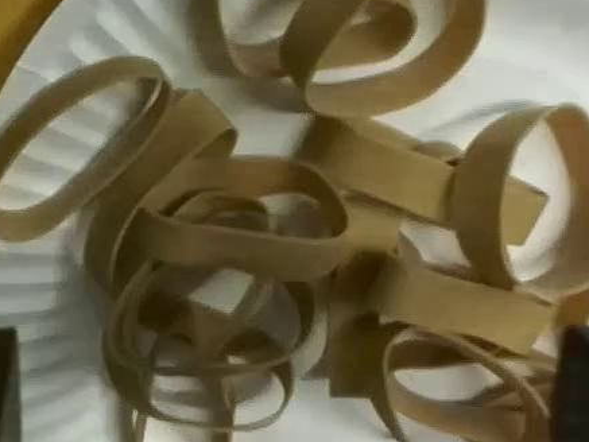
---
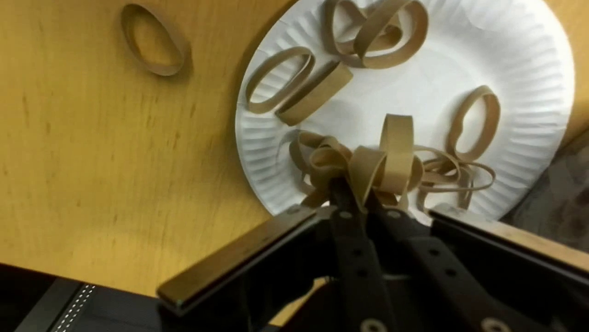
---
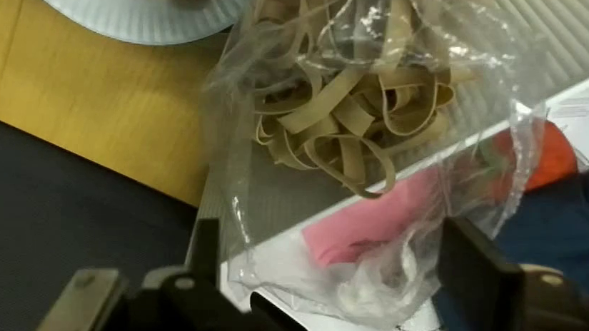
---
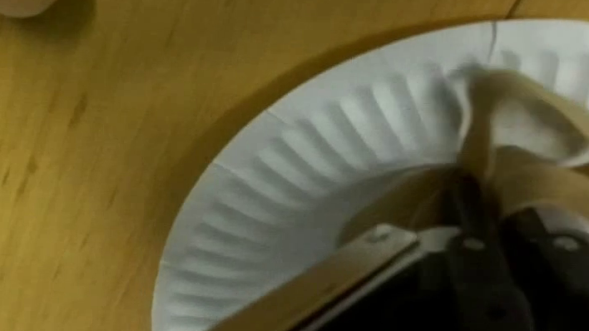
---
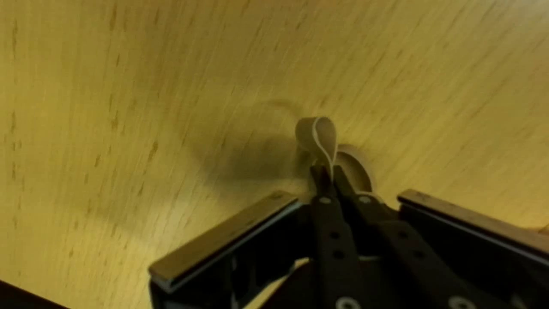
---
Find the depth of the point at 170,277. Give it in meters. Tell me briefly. Estimated at 0.084 meters.
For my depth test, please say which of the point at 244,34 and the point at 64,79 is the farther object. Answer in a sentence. The point at 64,79 lies farther out.
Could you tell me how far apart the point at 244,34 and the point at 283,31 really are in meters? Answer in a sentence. I'd say 0.022 meters.
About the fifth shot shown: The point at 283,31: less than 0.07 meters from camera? No.
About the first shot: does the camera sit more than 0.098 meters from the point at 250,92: Yes.
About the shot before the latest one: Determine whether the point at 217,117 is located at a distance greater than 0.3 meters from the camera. No.
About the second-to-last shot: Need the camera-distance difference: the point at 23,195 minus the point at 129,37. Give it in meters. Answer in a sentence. The gap is 0.036 meters.
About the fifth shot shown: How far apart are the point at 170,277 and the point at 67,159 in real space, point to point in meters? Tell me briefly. approx 0.203 meters
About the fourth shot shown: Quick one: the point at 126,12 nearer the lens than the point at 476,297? No.
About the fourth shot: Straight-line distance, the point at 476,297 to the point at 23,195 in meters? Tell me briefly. roughly 0.167 meters
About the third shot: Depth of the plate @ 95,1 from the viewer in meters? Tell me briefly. Somewhere near 0.400 meters.
